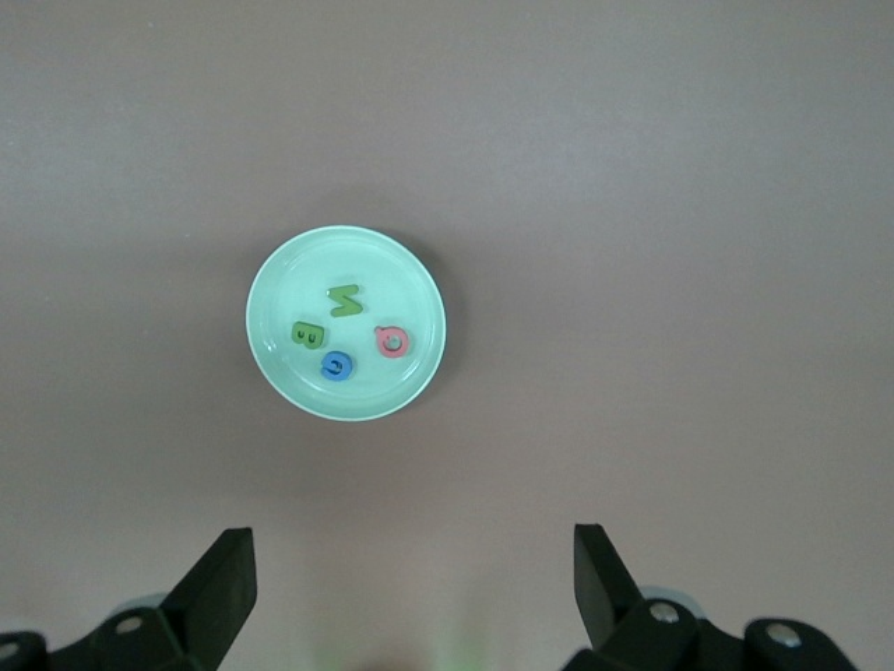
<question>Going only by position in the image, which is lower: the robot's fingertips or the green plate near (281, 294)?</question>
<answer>the robot's fingertips</answer>
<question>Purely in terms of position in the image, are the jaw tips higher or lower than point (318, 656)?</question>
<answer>higher</answer>
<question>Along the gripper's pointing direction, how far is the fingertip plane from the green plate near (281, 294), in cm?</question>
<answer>39.3</answer>
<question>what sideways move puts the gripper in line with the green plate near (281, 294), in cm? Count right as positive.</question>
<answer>-15.6</answer>
